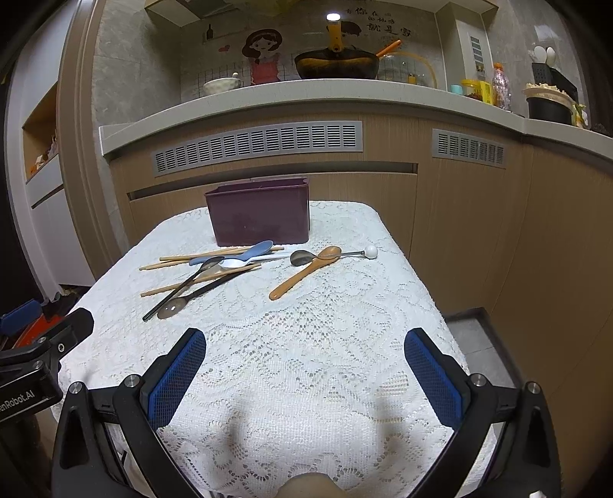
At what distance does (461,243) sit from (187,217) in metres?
0.846

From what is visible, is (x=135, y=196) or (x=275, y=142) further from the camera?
(x=135, y=196)

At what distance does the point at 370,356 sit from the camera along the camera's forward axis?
205 millimetres

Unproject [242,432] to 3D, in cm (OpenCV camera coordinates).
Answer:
(-5.0, 13.6, 14.5)

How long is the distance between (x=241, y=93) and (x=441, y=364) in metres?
0.616

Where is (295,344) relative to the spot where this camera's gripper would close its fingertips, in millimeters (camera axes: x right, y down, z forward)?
(-11, 48, 97)

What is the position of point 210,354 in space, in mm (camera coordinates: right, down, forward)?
(-98, 98, 218)

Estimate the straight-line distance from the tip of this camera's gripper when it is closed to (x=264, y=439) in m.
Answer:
0.107

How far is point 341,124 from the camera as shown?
19.99 inches

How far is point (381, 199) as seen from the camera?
0.597 meters

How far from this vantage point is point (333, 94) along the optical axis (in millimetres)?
450

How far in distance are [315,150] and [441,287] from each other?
616 millimetres

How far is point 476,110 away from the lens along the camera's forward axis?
1.371 ft

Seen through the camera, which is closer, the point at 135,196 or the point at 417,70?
the point at 135,196

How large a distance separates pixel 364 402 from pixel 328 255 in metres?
0.238

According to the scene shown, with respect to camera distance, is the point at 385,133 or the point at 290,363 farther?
the point at 385,133

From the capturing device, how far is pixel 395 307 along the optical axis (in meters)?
0.258

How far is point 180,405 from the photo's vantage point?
16.1 cm

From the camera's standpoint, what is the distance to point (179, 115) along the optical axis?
47.1 cm

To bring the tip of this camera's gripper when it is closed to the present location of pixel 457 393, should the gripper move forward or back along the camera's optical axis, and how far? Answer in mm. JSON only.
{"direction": "back", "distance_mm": 71}

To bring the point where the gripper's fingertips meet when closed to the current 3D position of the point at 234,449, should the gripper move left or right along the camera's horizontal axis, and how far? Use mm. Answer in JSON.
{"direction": "left", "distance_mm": 55}

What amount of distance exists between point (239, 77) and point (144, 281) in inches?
42.37

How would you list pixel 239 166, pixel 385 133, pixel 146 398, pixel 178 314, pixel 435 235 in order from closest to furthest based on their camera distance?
pixel 146 398, pixel 178 314, pixel 385 133, pixel 239 166, pixel 435 235

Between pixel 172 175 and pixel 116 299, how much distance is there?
425mm

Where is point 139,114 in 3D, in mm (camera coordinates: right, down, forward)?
(-669, -587, 641)

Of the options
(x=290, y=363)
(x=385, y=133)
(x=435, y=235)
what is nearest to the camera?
(x=290, y=363)

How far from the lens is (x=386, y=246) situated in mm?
397
